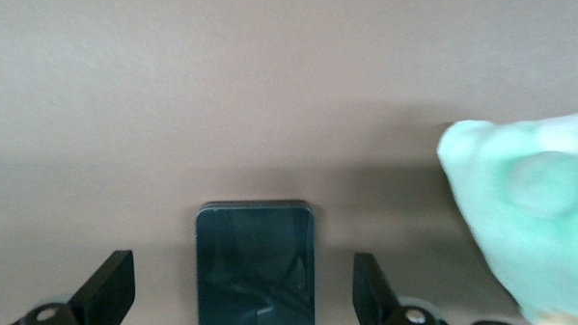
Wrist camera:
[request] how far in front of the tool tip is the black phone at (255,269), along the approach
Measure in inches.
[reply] I'd say 2 inches.
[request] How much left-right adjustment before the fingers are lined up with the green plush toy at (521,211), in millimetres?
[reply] Roughly 124 millimetres right.
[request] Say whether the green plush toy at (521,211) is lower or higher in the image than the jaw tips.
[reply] The green plush toy at (521,211) is higher in the image.
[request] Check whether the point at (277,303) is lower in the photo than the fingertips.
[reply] Yes.
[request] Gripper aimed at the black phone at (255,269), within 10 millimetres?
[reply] No
